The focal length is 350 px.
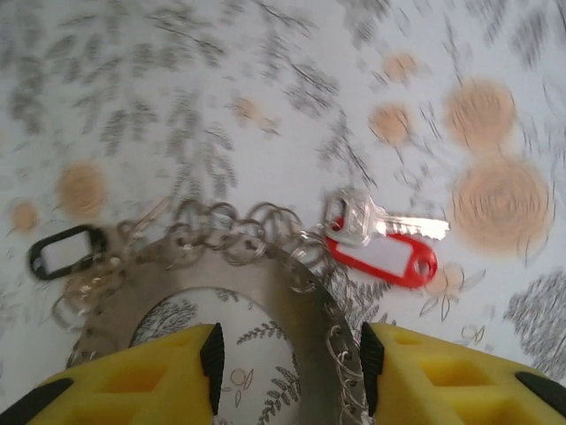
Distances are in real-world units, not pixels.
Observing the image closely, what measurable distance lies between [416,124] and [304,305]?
0.315ft

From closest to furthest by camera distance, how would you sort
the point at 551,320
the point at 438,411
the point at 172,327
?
the point at 438,411
the point at 551,320
the point at 172,327

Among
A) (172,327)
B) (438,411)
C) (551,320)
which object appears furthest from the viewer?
(172,327)

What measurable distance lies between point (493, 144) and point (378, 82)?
57mm

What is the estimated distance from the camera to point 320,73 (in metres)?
0.164

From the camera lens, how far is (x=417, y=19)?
157mm

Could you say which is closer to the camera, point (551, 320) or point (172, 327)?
point (551, 320)

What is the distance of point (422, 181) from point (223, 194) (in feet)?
0.303

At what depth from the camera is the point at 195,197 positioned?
6.71 inches

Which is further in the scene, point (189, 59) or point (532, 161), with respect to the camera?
point (189, 59)

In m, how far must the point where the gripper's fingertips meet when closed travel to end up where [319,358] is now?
0.069

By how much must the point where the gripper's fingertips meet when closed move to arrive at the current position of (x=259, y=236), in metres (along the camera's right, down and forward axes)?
(-0.014, -0.023, 0.069)

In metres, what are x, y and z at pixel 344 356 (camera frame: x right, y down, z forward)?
(0.026, 0.063, 0.152)

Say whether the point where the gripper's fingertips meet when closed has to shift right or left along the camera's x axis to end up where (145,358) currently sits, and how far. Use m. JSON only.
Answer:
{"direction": "left", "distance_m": 0.031}

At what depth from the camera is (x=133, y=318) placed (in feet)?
0.559

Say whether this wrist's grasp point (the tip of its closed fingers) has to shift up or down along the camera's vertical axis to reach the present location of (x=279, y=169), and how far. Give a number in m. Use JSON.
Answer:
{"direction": "up", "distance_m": 0.055}

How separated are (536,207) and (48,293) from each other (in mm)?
239

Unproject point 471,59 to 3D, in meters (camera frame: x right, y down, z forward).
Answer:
(0.083, -0.068, 0.152)

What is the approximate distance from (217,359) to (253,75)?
133mm

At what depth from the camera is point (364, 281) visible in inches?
6.06

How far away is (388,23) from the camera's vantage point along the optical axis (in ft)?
0.523

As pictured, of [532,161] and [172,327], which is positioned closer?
[532,161]

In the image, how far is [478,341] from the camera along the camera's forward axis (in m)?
0.144

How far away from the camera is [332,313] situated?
0.154 m

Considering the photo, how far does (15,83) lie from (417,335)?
0.785ft

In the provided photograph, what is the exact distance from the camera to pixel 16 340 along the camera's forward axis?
183 millimetres

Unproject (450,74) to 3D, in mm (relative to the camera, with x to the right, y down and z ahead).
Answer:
(74, -62, 153)
